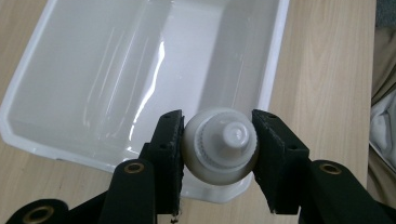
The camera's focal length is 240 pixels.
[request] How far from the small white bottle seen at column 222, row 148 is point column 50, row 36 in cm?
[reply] 18.7
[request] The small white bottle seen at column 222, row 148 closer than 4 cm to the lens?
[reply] no
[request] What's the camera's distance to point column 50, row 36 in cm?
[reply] 19.2
